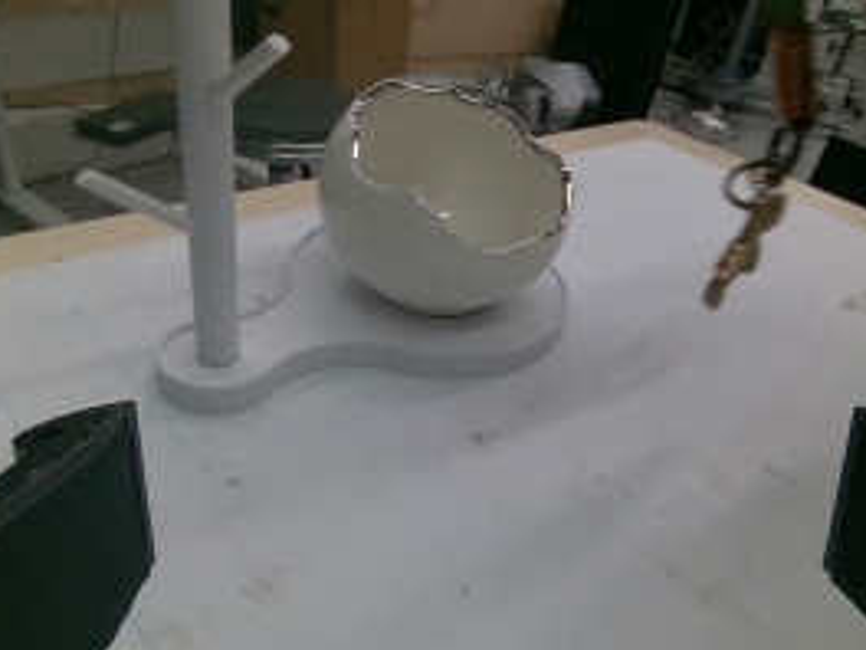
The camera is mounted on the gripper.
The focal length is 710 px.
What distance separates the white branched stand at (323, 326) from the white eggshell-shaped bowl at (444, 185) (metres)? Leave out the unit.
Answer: 0.121
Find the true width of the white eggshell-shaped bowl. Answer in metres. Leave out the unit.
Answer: 0.126
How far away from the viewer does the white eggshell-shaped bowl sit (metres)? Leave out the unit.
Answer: 0.426
